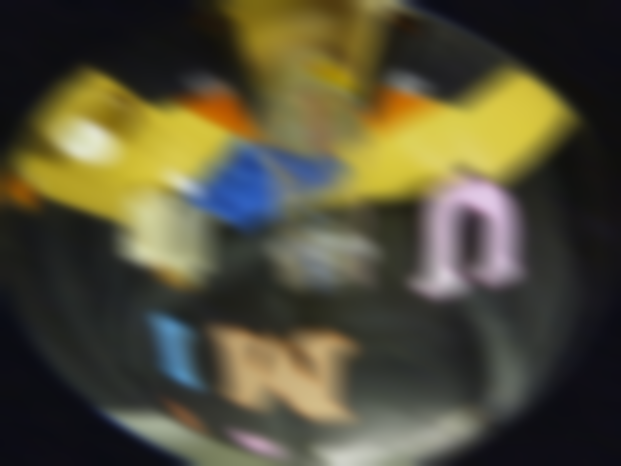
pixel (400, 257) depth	49.9 cm
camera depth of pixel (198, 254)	48.7 cm
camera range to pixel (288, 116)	8.2 cm
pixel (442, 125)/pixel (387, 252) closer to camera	pixel (442, 125)
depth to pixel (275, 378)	42.1 cm
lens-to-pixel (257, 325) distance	50.0 cm
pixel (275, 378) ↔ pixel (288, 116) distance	61.3 cm
